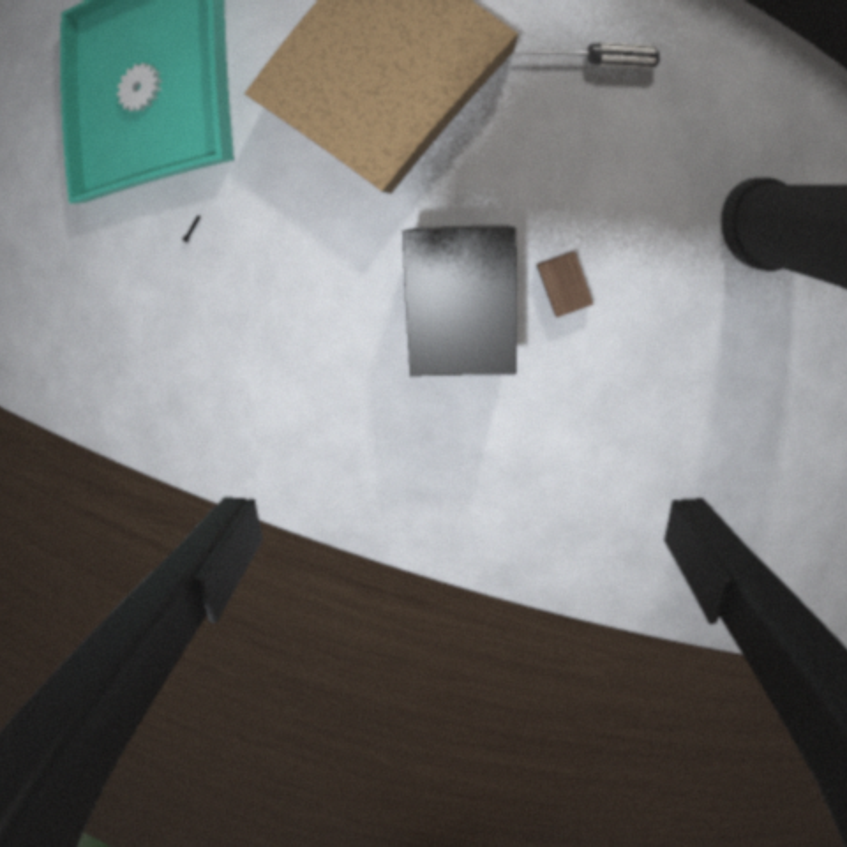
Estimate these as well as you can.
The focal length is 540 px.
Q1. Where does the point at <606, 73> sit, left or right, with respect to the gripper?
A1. right

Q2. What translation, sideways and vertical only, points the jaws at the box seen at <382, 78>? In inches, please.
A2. left: 2.5 inches, up: 7.2 inches

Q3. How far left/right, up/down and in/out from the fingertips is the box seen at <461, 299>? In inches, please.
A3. left: 0.1 inches, up: 0.3 inches, forward: 11.4 inches

